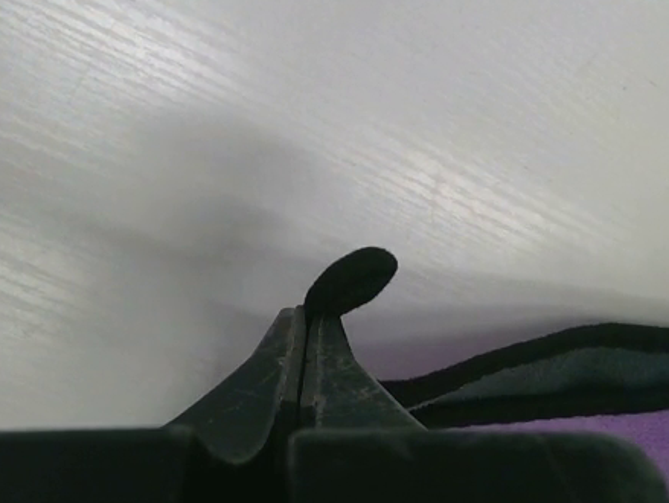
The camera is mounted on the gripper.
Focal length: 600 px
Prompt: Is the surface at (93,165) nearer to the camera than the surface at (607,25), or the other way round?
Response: The surface at (93,165).

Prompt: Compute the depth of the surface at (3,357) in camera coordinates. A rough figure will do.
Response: About 174 millimetres.

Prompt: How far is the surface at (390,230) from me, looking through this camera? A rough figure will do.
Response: About 197 millimetres.

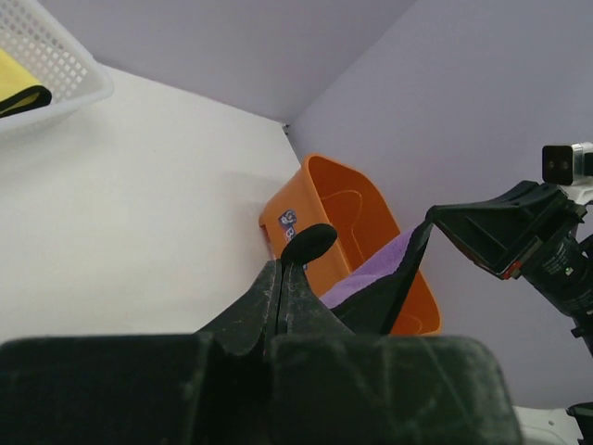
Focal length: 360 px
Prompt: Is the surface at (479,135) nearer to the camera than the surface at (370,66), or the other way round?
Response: The surface at (479,135).

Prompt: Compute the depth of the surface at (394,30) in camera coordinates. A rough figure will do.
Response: About 895 millimetres.

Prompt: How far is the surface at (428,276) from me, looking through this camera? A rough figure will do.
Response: About 869 millimetres.

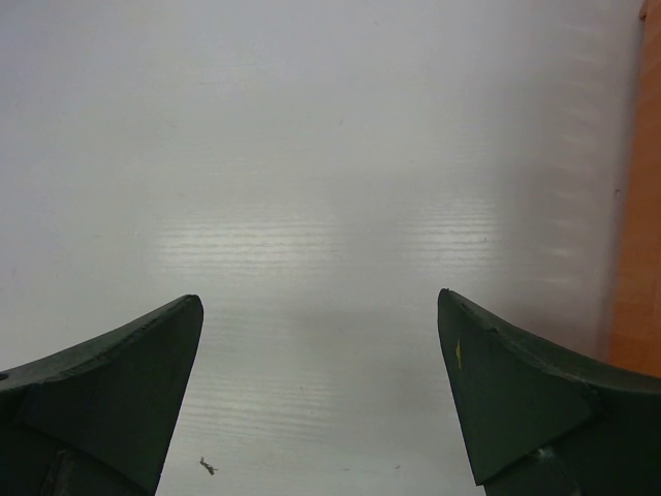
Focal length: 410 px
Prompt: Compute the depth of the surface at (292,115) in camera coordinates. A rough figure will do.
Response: About 260 millimetres.

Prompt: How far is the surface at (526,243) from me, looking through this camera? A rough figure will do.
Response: About 237 millimetres.

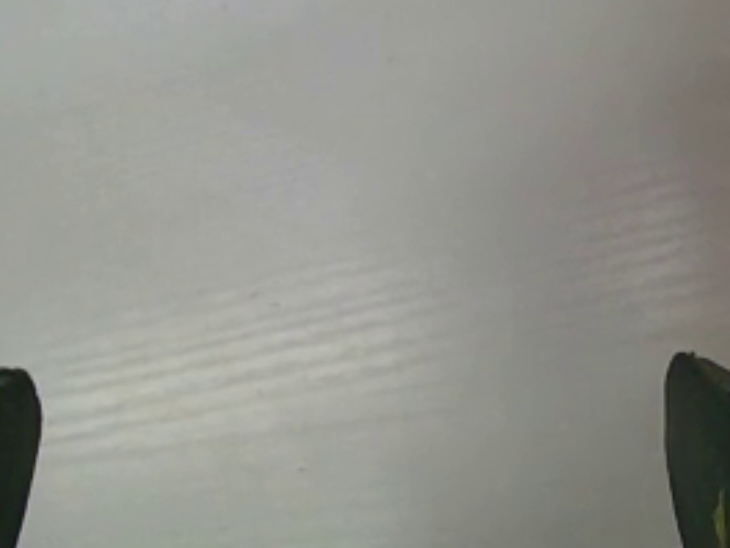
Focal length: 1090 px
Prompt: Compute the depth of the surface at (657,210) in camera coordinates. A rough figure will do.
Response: About 270 millimetres.

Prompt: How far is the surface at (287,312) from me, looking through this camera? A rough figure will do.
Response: About 286 millimetres.

